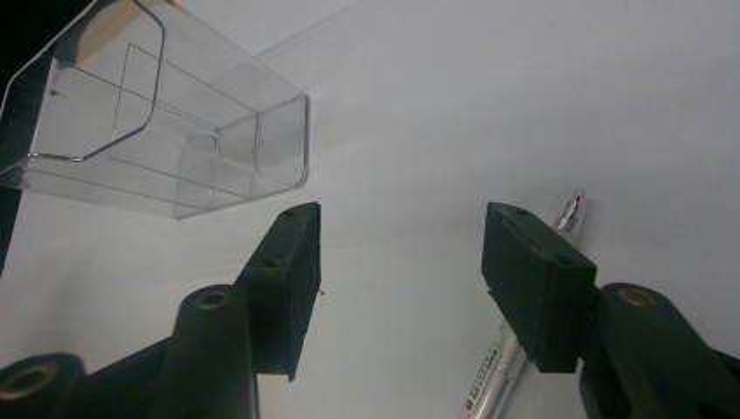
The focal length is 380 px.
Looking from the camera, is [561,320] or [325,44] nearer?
[561,320]

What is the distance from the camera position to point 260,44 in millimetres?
263

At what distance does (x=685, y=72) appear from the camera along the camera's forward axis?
12.7cm

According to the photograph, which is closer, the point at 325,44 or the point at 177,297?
the point at 325,44

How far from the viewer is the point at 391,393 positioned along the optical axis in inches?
6.18

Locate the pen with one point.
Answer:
[515, 346]

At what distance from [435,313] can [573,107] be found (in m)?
0.096

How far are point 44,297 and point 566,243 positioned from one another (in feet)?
1.513

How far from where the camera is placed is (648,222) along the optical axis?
0.123 metres

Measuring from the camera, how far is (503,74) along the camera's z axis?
0.162 meters

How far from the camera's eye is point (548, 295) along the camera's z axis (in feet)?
0.232

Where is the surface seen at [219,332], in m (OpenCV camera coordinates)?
(-0.024, 0.020, 0.061)

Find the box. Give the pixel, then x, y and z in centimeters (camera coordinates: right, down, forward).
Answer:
(166, 131), at (-7.7, -2.9, 14.3)

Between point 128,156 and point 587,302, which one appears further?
point 128,156

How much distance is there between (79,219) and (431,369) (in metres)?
0.375

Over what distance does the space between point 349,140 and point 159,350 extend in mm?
152

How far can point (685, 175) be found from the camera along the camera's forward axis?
12.1 centimetres

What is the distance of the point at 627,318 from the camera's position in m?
0.062

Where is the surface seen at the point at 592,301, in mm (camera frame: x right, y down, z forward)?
(42, 17, 70)
